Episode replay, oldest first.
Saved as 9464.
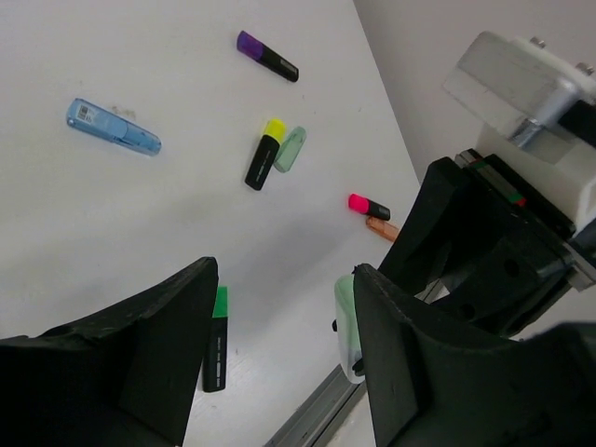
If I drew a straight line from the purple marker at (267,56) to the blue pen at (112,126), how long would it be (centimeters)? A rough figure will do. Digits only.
25
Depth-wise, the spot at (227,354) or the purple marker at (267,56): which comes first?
spot at (227,354)
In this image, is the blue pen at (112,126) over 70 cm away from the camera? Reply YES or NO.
NO
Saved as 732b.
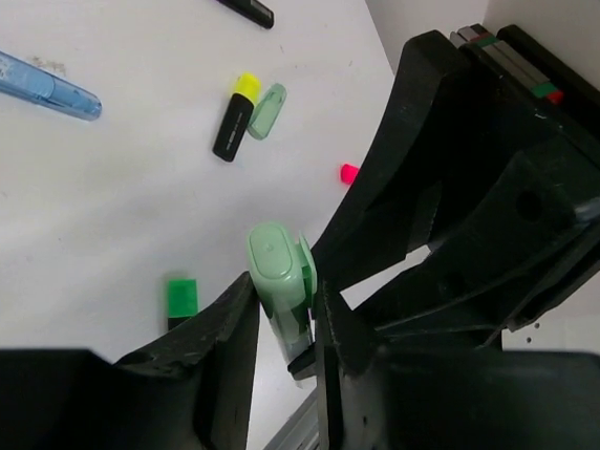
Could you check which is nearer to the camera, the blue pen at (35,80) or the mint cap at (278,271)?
mint cap
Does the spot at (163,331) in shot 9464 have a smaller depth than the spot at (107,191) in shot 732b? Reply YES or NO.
YES
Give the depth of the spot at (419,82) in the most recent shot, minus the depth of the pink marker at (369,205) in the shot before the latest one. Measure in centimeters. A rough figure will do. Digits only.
-48
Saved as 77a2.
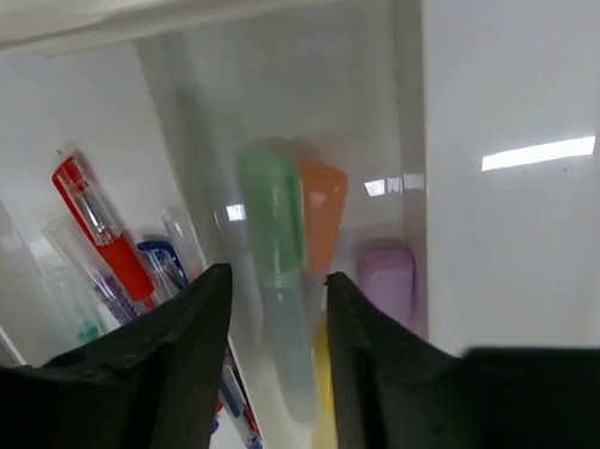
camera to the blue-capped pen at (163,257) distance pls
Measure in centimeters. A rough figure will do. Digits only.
19
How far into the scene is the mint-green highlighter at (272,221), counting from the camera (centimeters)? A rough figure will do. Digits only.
17
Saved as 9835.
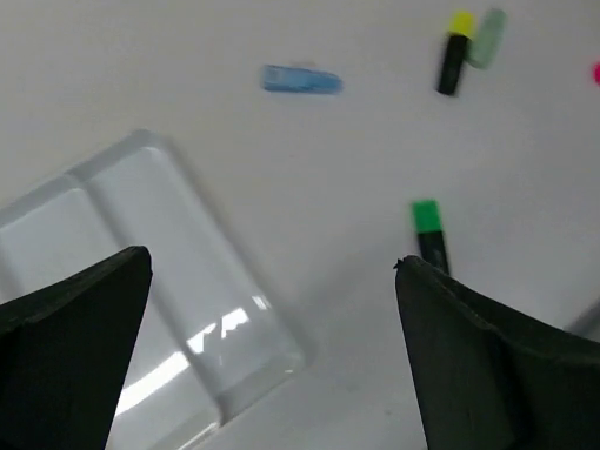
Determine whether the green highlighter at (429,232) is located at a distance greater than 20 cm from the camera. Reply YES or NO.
YES
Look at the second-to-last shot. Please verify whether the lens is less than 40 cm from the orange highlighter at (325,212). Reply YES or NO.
YES
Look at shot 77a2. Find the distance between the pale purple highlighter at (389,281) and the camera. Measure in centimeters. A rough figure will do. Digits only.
19
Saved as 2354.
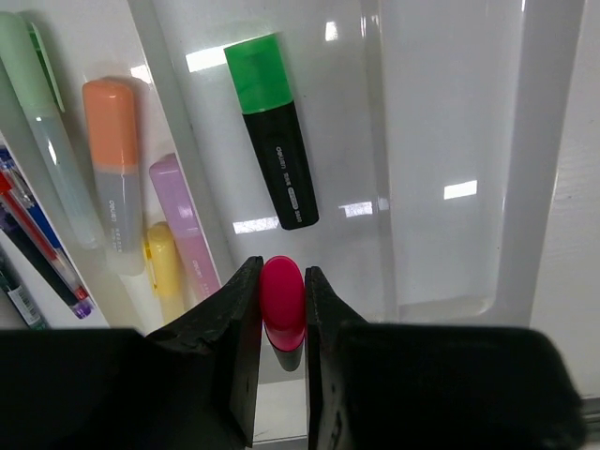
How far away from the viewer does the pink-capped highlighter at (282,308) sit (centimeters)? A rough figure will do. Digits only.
12
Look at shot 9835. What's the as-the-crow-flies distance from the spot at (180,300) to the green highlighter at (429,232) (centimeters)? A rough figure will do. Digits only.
25
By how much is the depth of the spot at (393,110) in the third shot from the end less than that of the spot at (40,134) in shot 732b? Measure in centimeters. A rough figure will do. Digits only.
14
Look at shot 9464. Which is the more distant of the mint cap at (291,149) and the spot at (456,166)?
mint cap at (291,149)
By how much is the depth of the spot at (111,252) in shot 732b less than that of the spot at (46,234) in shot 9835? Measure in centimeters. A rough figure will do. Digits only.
10
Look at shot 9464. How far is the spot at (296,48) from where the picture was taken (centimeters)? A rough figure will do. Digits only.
57
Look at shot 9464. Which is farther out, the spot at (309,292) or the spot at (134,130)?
spot at (309,292)
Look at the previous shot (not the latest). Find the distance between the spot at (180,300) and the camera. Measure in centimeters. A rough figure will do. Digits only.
43
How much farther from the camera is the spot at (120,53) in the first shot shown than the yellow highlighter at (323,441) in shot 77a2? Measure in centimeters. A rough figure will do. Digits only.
11
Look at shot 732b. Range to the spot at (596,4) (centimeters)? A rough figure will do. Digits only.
9
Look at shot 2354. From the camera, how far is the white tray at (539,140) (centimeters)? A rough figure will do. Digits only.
21
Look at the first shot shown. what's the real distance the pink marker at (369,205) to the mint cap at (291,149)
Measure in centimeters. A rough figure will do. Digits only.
18
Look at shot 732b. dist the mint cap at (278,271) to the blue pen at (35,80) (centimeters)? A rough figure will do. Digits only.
29
